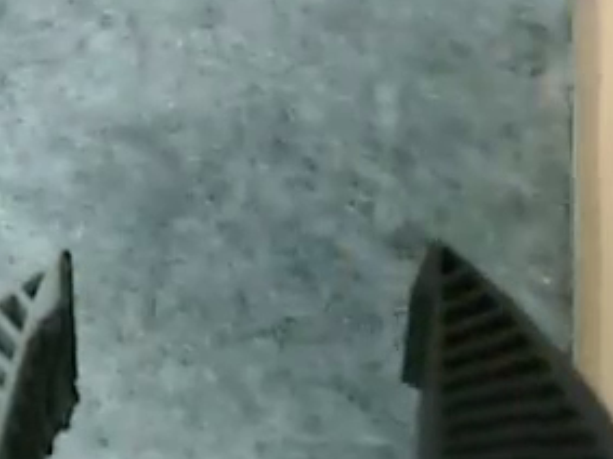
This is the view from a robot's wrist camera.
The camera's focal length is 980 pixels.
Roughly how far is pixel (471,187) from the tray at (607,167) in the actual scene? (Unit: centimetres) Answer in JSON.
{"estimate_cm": 2.2}
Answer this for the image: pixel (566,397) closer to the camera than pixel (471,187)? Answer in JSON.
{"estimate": true}
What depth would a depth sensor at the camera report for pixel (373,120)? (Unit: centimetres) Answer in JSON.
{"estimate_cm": 16.3}
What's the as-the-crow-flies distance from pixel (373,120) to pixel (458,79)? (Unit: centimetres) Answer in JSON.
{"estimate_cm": 1.6}
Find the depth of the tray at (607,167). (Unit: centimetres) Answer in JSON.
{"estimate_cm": 16.7}
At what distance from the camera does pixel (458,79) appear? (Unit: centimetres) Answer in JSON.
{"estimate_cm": 16.5}
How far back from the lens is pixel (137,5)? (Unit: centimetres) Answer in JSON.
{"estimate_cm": 15.7}
